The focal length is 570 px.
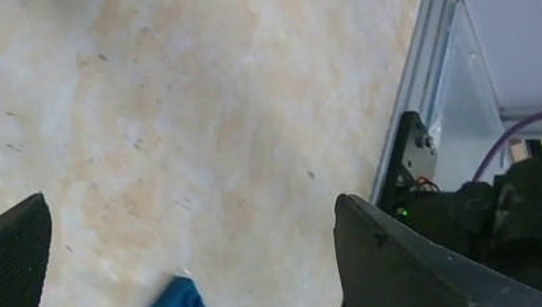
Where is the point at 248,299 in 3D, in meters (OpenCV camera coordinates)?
(-0.013, 0.080, 0.315)

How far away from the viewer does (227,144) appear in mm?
299

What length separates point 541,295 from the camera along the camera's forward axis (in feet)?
0.29

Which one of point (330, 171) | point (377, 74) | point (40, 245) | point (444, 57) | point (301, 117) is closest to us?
point (40, 245)

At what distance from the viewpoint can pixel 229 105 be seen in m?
0.30

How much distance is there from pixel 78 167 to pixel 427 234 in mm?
296

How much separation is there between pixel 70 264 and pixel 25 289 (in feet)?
0.32

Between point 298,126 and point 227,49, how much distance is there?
8.3 cm

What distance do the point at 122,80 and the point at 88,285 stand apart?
0.283ft

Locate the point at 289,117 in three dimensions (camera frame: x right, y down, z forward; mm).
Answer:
(10, -22, 354)

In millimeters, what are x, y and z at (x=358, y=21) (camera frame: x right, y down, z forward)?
(65, -101, 441)

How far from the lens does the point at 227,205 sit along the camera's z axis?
11.76 inches

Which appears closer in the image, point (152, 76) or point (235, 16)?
point (152, 76)

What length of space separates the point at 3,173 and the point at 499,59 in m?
0.66

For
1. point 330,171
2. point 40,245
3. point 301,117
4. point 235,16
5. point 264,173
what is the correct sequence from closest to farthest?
point 40,245, point 235,16, point 264,173, point 301,117, point 330,171

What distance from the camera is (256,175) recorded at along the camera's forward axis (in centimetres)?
32.1

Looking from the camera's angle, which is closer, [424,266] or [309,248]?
[424,266]

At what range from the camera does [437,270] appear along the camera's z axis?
0.324 ft

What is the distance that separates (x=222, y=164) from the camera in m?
0.30

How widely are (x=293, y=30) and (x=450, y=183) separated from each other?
0.31 m

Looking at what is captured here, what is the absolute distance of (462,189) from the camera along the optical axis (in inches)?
17.78

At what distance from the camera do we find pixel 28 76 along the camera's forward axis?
198 mm

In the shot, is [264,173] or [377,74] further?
[377,74]
